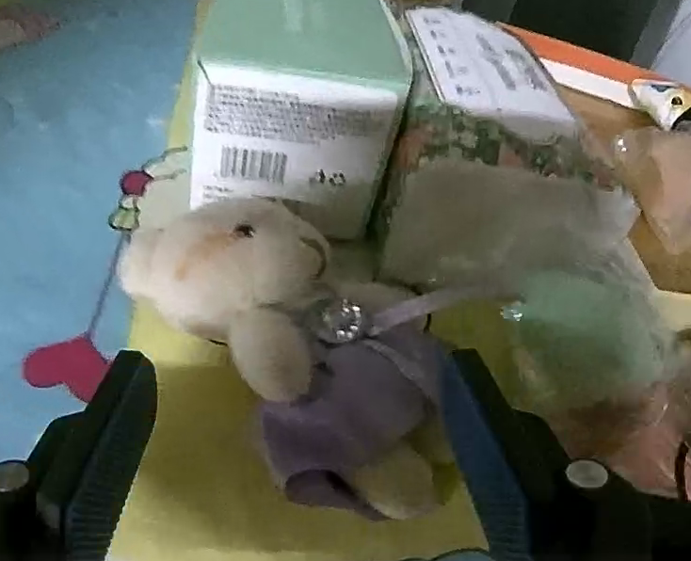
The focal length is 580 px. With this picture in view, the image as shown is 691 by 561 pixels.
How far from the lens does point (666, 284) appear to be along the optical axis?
236mm

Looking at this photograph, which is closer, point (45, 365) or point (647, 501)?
point (647, 501)

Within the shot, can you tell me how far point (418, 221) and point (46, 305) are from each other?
0.391 feet

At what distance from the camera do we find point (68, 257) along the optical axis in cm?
17.6

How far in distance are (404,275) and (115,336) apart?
0.320 ft

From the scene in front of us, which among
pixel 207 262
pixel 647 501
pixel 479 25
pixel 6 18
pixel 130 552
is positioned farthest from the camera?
pixel 6 18

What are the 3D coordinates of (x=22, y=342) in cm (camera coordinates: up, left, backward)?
(-2.0, 9.4, -15.1)

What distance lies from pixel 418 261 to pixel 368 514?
0.286 ft

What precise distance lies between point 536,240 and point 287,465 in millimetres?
97

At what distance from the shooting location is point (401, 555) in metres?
0.139

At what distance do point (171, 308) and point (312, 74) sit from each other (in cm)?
7.8

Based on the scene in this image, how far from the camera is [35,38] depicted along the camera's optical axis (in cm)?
26.7

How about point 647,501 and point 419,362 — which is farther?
point 419,362

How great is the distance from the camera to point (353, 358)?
141 mm

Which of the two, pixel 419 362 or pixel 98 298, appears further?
pixel 98 298

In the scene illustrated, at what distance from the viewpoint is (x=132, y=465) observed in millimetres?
100

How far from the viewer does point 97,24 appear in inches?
11.45

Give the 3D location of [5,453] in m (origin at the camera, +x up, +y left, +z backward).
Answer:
(-0.048, 0.087, -0.128)

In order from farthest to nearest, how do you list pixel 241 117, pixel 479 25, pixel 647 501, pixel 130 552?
pixel 479 25, pixel 241 117, pixel 130 552, pixel 647 501

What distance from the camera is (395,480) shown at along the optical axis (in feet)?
0.450

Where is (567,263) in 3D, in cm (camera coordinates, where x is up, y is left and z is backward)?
(0.4, -6.5, -16.2)

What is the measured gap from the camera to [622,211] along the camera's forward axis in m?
0.180

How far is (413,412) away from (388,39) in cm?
12.4
